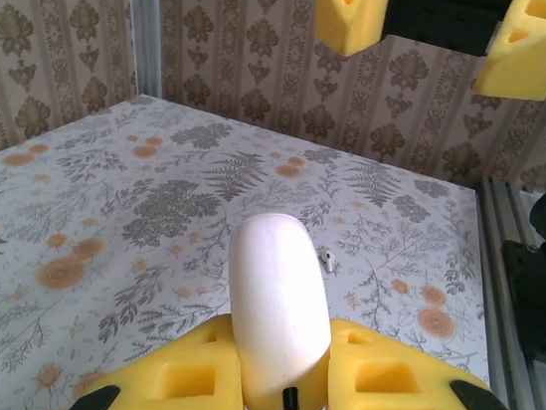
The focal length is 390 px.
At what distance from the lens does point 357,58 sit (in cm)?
69.5

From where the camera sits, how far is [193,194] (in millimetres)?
557

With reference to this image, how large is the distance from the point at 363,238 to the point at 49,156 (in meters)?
0.49

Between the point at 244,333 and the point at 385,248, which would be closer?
the point at 244,333

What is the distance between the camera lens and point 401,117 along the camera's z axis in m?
0.72

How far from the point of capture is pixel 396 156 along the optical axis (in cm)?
75.9

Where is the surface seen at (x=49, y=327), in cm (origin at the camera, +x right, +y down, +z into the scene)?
(-20.3, 11.2, 35.3)

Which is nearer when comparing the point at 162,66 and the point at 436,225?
the point at 436,225

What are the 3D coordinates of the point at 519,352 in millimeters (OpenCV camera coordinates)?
(255, 153, 396)

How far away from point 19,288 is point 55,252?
0.06 metres

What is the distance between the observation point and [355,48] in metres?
0.16

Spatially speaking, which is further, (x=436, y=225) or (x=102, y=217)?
(x=436, y=225)

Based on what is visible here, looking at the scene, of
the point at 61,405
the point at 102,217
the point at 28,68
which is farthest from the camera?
the point at 28,68

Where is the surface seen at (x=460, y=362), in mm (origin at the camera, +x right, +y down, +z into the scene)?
(184, 154, 376)

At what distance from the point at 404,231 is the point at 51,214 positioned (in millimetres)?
467

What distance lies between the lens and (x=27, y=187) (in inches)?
20.53

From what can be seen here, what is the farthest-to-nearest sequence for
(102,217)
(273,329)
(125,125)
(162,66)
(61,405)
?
(162,66) > (125,125) > (102,217) > (61,405) > (273,329)

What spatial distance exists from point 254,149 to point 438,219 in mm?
330

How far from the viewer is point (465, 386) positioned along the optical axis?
0.06m

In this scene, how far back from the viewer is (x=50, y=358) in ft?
1.08

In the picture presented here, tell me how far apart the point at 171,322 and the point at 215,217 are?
17.5 cm

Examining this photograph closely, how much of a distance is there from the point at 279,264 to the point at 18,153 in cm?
65.0

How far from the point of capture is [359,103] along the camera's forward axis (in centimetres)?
73.5
